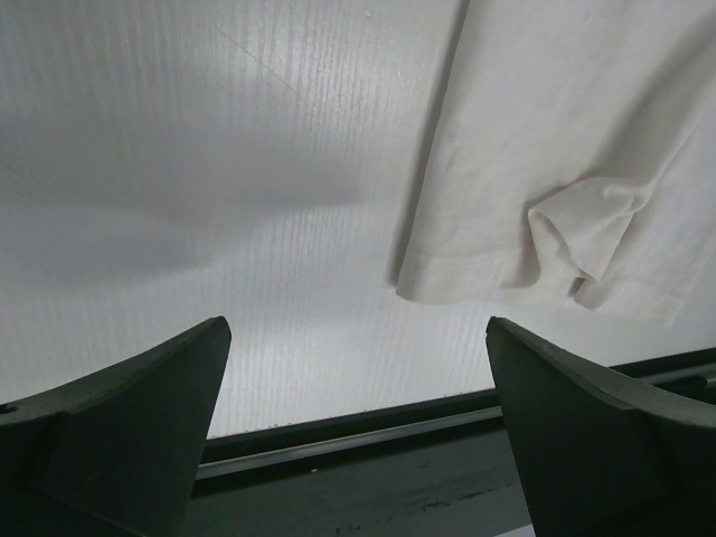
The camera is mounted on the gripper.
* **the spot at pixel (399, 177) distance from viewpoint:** 181mm
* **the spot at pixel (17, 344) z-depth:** 159mm
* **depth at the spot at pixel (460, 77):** 169mm
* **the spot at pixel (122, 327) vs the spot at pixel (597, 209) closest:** the spot at pixel (122, 327)
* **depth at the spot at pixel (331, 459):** 253mm
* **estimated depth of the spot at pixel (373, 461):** 265mm
